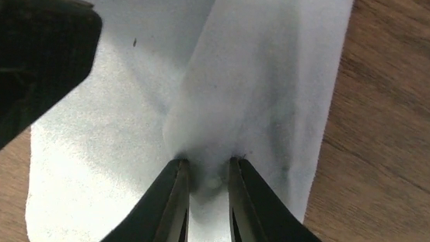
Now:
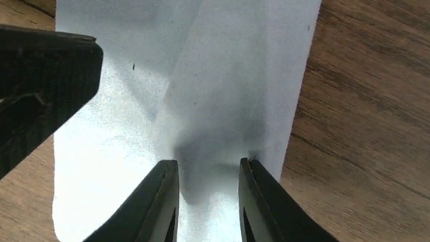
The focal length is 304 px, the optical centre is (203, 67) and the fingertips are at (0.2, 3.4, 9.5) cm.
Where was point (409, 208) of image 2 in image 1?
[413, 205]
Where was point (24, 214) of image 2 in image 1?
out of view
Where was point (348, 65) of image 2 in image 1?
[369, 54]
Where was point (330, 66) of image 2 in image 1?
[350, 55]
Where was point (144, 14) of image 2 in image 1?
out of view
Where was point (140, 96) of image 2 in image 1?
[141, 77]
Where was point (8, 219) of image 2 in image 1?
out of view
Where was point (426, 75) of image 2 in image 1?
out of view
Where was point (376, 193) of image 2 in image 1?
[383, 190]
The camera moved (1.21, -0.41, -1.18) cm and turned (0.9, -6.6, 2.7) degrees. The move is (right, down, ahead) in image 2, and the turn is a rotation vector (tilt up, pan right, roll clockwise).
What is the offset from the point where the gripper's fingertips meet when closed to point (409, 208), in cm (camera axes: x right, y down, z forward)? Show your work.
Match in image 1: (413, 205)
Lens distortion: small
With the camera's turn undone = (413, 205) rotated by (-0.9, 6.6, -2.7) degrees = (479, 212)
Shift in x = 479 − 409 = 70 px
Pixels from centre = 479 − 203 = 276 px
Depth = (focal length × move right − pixels from centre × move ahead) ÷ shift = (304 × 1.21 − 276 × (-1.18)) ÷ 70 = (367.84 − (-325.68)) ÷ 70 = 693.52 ÷ 70 = 9.9 cm
Right of the camera = (x − centre x) × depth ÷ focal length = (409 − 203) × 9.9 ÷ 304 = 6.7 cm
Down from the camera = (y − centre y) × depth ÷ focal length = (208 − 67) × 9.9 ÷ 304 = 4.6 cm
From the fingertips = (right, down, depth) − fingertips = (6.7, 4.6, 9.9) − (0.2, 3.4, 9.5) = (6.5, 1.2, 0.4) cm
If I closed now, would that point be between the fingertips? no
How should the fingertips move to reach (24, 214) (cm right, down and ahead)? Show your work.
Match in image 1: out of view, so can't triangulate
Estimated depth ≈ 12.9 cm
Right of the camera = (x − centre x) × depth ÷ focal length = (24 − 203) × 12.9 ÷ 304 = -7.6 cm
Down from the camera = (y − centre y) × depth ÷ focal length = (214 − 67) × 12.9 ÷ 304 = 6.2 cm
From the fingertips = (right, down, depth) − fingertips = (-7.6, 6.2, 12.9) − (0.2, 3.4, 9.5) = (-7.8, 2.8, 3.4) cm
If I closed now, would that point be between the fingertips? no
